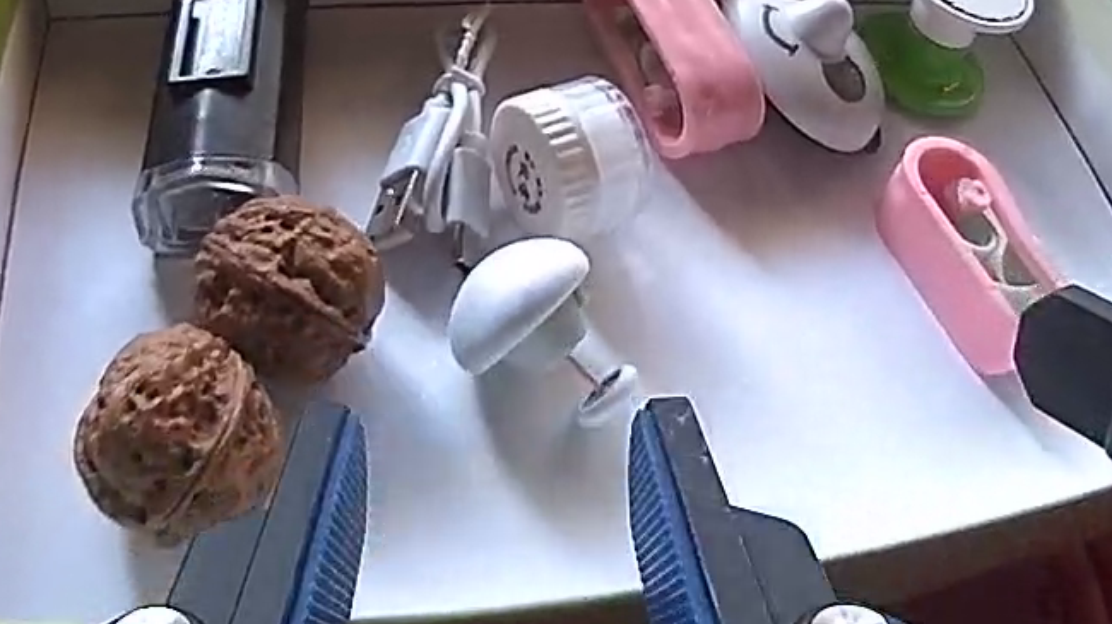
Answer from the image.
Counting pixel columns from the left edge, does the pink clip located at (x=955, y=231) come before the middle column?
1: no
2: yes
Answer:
1
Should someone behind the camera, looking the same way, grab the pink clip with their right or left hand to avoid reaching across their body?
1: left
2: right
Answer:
2
